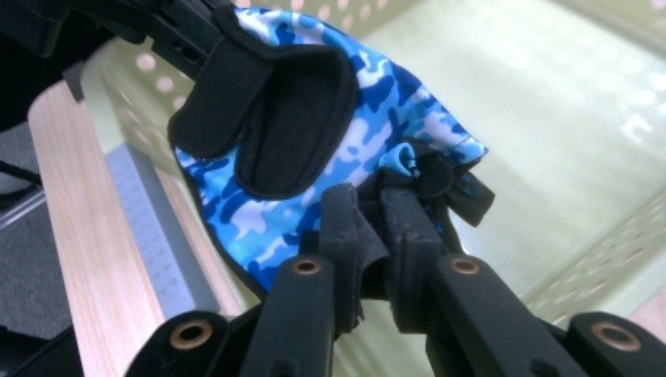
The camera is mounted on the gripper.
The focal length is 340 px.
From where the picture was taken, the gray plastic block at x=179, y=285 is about 10.5 cm away.
